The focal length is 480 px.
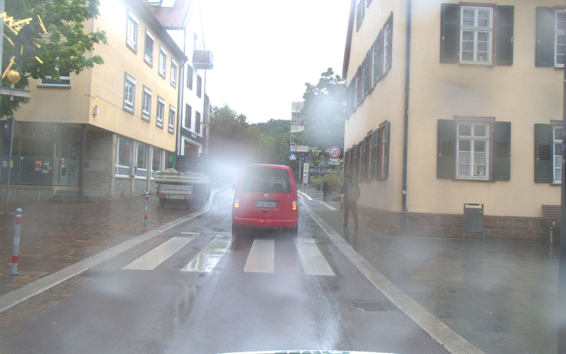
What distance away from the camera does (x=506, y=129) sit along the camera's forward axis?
1301 centimetres

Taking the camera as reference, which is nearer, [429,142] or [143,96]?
[429,142]

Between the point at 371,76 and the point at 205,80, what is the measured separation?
100 feet

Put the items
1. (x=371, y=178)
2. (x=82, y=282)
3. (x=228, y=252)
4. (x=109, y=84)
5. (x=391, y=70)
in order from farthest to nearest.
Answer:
(x=109, y=84), (x=371, y=178), (x=391, y=70), (x=228, y=252), (x=82, y=282)

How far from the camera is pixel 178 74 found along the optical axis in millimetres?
36711

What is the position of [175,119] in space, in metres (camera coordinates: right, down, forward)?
(-8.55, -3.97, 36.20)

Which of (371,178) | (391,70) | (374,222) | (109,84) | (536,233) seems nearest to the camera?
(536,233)

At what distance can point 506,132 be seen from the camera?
13.0 meters

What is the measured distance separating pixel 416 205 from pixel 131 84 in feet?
61.8

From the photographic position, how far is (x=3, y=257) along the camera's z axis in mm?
6588

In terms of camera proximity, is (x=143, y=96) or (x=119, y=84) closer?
(x=119, y=84)

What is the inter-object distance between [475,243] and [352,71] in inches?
487

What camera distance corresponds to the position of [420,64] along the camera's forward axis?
13.1 m

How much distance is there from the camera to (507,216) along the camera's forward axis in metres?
12.9

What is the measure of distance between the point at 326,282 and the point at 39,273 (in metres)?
19.4

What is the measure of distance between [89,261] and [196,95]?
117ft

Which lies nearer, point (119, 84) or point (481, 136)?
point (481, 136)

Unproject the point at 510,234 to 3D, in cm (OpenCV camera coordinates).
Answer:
(602, 155, 1285)

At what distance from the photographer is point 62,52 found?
14.0m

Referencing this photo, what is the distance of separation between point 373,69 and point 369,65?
0.28 m

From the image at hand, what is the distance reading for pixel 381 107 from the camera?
15.4 metres

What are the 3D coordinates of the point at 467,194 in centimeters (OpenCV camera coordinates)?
(491, 53, 1299)

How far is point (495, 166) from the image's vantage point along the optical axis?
13030mm
